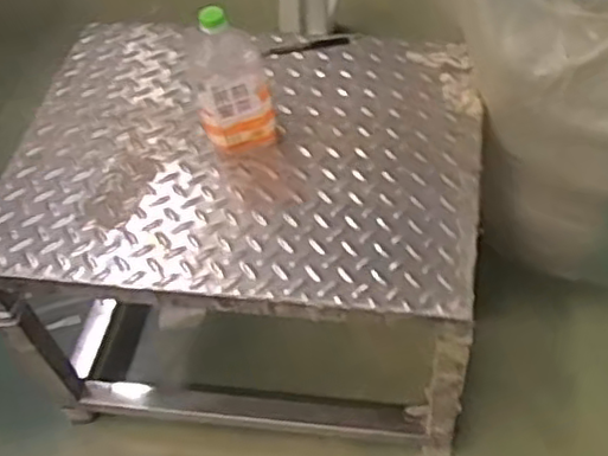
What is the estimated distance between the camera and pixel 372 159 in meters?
1.06

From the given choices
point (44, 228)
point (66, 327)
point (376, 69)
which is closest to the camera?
point (44, 228)

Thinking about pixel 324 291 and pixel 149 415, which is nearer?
pixel 324 291

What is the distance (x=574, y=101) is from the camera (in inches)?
39.95

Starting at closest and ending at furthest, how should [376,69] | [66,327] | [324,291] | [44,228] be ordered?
[324,291] < [44,228] < [376,69] < [66,327]

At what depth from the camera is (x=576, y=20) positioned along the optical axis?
3.278 feet

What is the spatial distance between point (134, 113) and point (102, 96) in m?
0.08

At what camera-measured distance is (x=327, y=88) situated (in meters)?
1.17

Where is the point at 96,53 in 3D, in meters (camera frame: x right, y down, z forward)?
(-0.334, -0.283, 1.273)

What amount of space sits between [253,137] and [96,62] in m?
0.36

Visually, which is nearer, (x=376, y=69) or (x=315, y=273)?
(x=315, y=273)

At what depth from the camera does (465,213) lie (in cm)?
99.2

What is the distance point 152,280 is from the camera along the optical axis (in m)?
0.98

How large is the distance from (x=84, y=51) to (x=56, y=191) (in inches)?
12.36

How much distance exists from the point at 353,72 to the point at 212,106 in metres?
0.27

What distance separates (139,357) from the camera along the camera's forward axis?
141.3 centimetres

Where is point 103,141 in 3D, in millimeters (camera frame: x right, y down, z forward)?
(-291, -127, 1152)

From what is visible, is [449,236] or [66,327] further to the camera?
[66,327]

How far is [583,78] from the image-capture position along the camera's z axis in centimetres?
98.3

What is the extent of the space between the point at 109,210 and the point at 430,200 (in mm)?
434

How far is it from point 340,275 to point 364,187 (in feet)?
0.48

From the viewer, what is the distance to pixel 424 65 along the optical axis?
1163 millimetres

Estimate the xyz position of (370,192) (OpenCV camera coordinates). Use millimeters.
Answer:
(90, -48, 1030)
